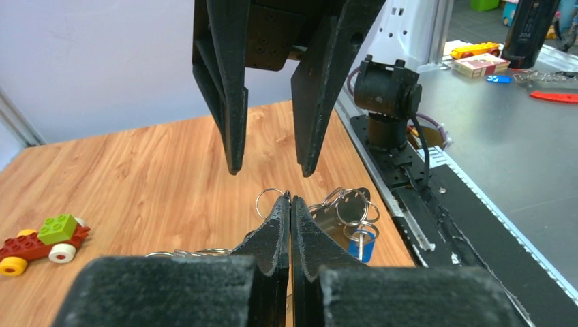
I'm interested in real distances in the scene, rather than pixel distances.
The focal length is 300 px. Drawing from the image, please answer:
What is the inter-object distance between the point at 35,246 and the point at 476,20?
4.126m

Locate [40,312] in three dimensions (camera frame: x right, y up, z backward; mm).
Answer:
(-305, -176, -351)

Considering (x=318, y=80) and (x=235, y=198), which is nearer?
(x=318, y=80)

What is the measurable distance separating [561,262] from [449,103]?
0.358 meters

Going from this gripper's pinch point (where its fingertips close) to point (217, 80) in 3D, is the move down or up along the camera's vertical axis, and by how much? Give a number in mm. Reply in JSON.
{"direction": "up", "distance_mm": 65}

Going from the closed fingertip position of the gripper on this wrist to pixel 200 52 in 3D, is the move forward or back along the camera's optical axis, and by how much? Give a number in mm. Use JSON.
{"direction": "forward", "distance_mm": 19}

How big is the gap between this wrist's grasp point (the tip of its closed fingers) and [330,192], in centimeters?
30.2

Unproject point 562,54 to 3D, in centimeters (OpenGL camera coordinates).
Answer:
(63.4, 26.5, -68.9)

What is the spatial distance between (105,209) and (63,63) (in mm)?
385

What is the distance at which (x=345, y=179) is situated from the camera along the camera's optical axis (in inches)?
18.20

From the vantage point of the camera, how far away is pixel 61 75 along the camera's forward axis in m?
0.646

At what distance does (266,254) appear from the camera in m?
0.077

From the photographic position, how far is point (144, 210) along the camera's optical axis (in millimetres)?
465

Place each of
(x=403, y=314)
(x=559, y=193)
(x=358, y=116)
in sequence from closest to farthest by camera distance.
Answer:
(x=403, y=314)
(x=559, y=193)
(x=358, y=116)

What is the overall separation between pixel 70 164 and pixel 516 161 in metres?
0.808

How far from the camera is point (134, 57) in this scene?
2.127 feet

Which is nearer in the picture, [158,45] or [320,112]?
[320,112]

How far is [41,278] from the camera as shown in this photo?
0.388 metres

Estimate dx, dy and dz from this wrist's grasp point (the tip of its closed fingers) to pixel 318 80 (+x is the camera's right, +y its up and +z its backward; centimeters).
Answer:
(1.5, 6.5, -1.4)

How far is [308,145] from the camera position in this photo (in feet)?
0.569

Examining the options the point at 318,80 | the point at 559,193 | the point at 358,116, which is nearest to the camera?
the point at 318,80

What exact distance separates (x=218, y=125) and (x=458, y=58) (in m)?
0.744

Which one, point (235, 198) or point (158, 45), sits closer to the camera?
point (235, 198)

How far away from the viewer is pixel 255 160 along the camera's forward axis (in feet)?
1.733

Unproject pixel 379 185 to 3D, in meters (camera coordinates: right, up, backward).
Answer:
(0.129, -0.029, -0.445)

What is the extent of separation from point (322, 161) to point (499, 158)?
277 millimetres

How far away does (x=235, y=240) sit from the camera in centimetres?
39.7
